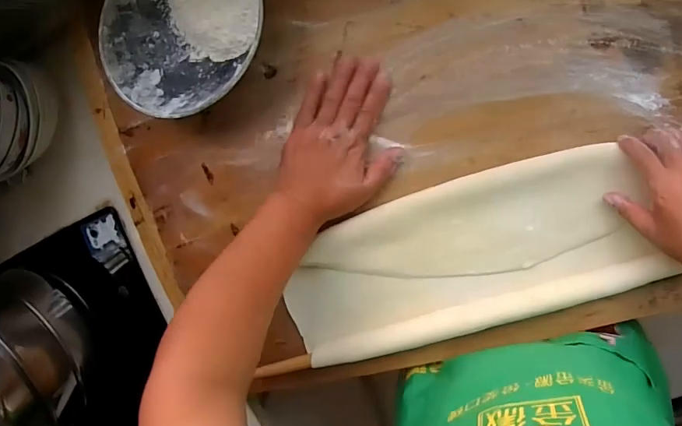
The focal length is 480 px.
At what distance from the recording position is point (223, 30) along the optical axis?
471 millimetres

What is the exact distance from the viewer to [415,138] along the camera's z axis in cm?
50.0

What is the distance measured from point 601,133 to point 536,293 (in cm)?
20.1

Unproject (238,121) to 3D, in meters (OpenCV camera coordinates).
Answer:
(-0.118, -0.106, 0.539)

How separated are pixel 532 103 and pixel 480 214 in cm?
13.6

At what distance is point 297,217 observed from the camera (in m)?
0.479

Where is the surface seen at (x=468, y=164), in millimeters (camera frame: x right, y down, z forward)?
(135, -54, 505)

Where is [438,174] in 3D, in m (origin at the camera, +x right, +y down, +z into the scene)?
(0.105, -0.043, 0.519)

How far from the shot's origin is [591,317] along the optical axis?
0.525 metres

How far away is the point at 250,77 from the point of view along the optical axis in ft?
1.693

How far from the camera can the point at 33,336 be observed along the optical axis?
22.49 inches

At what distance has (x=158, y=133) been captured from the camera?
1.836ft

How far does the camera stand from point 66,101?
24.50 inches

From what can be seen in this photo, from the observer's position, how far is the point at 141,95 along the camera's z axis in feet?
1.586
